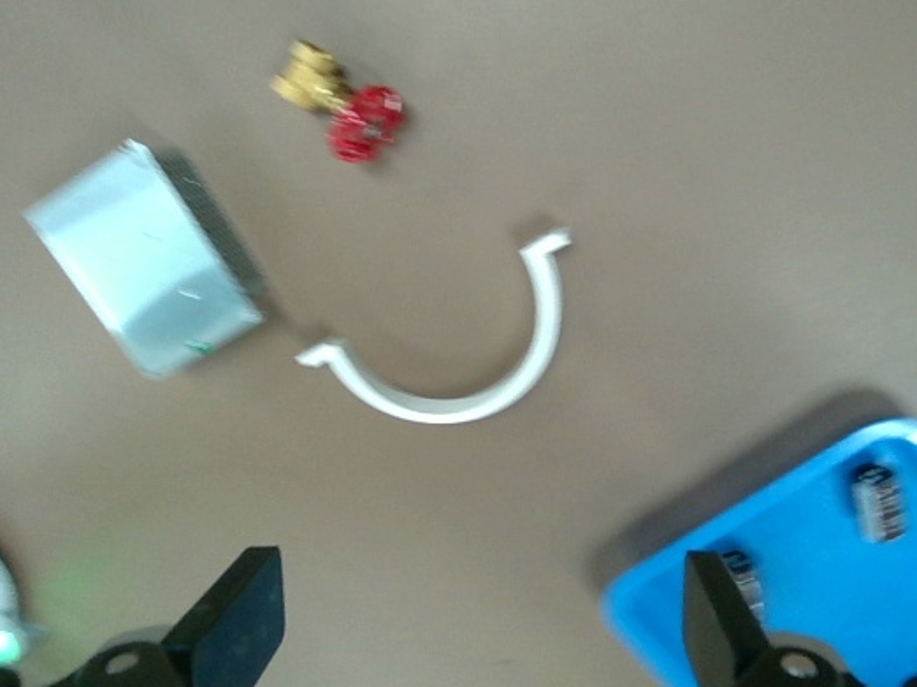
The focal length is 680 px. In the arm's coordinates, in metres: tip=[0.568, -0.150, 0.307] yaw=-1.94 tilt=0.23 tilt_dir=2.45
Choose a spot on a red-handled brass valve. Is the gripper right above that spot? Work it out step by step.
Red-handled brass valve: pixel (366, 123)
Going straight down, the gripper lands at: (541, 293)
Gap right in the picture ~ -0.100 m
Gap up in the picture ~ 0.106 m
Picture right, in the arm's axes = (cos(yaw), sin(yaw)) = (cos(-1.94), sin(-1.94)) = (-0.361, -0.933)
Picture up, in the arm's axes = (-sin(yaw), cos(yaw)) = (0.933, -0.361)
Move = gap right * picture right + gap up * picture up = -0.100 * (-0.361, -0.933) + 0.106 * (0.933, -0.361) = (0.135, 0.055) m
New position = tip + move = (0.568, -0.150) + (0.135, 0.055) = (0.703, -0.095) m
Length of the move = sqrt(0.135**2 + 0.055**2) = 0.146 m
Lined up (within 0.02 m)? 0.146 >= 0.02, so no
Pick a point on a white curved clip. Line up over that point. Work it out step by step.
White curved clip: pixel (334, 352)
Going straight down, the gripper lands at: (541, 293)
Gap right in the picture ~ -0.142 m
Gap up in the picture ~ -0.043 m
Picture right, in the arm's axes = (cos(yaw), sin(yaw)) = (cos(-1.94), sin(-1.94)) = (-0.361, -0.933)
Picture up, in the arm's axes = (-sin(yaw), cos(yaw)) = (0.933, -0.361)
Move = gap right * picture right + gap up * picture up = -0.142 * (-0.361, -0.933) + (-0.043) * (0.933, -0.361) = (0.011, 0.148) m
New position = tip + move = (0.568, -0.150) + (0.011, 0.148) = (0.579, -0.002) m
Length of the move = sqrt(0.011**2 + 0.148**2) = 0.148 m
Already lined up (within 0.02 m)? 0.148 >= 0.02, so no
